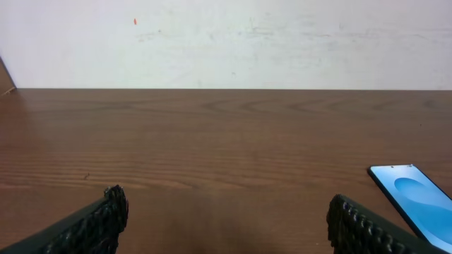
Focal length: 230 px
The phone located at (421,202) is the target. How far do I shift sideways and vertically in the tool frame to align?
Right: 25.2 cm, then down: 14.5 cm.

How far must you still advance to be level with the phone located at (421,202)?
Approx. 15.2 cm.

